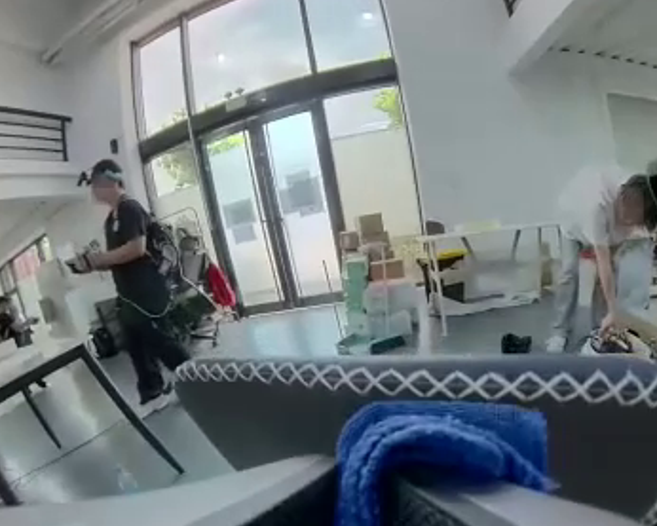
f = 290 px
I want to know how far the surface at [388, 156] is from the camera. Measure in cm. It's 317.8 cm away.
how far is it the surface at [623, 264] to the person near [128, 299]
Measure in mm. My estimate is 4314 mm.
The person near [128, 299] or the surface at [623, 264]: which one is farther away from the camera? The farther one is the surface at [623, 264].
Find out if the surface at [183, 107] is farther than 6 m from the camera No
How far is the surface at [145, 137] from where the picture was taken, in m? The camera is 3.741 m from the surface at [145, 137].
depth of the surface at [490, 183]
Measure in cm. It's roughly 271.5 cm from the lens.
